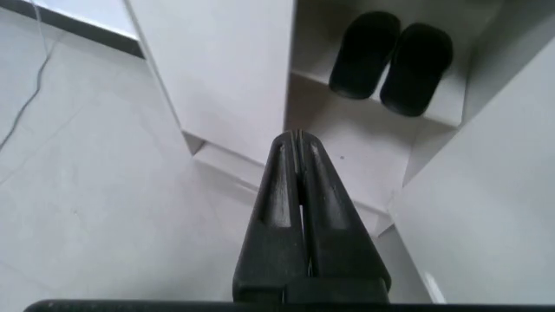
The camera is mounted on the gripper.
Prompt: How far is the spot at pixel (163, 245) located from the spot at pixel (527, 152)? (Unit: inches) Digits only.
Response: 32.5

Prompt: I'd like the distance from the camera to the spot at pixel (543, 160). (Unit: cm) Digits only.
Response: 28.1

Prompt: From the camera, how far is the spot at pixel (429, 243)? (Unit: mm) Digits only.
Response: 482

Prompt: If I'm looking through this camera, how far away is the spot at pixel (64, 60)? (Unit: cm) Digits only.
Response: 122.5

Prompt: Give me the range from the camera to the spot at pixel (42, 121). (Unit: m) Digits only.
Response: 1.115

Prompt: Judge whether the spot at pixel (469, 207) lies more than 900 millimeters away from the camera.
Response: no

